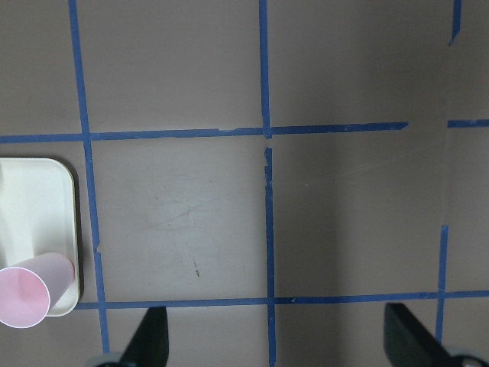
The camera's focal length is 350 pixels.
Is the cup positioned less than 30 centimeters from the arm's fingertips?
A: No
B: Yes
A
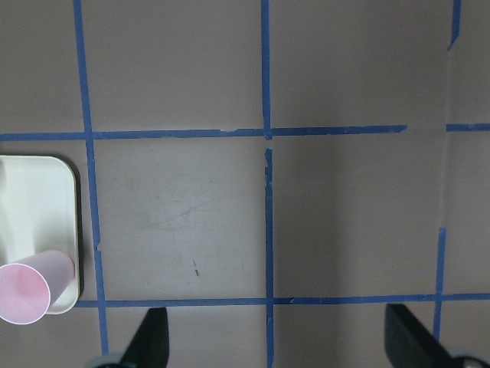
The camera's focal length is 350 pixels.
Is the cup positioned less than 20 centimeters from the arm's fingertips?
A: No
B: Yes
A
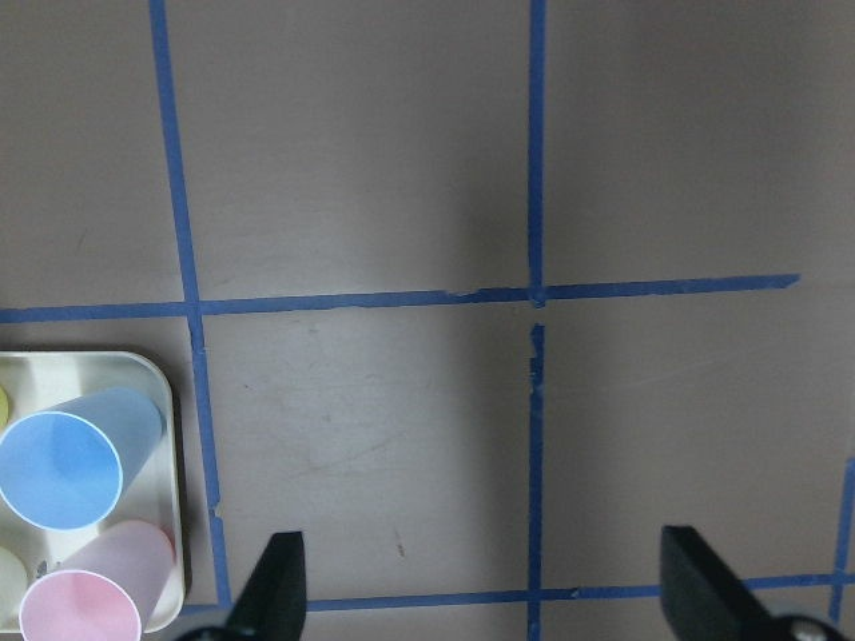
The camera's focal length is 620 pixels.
Is the cup seen at (x=72, y=454) positioned less than 81 centimeters from the arm's fingertips?
A: Yes
B: No
A
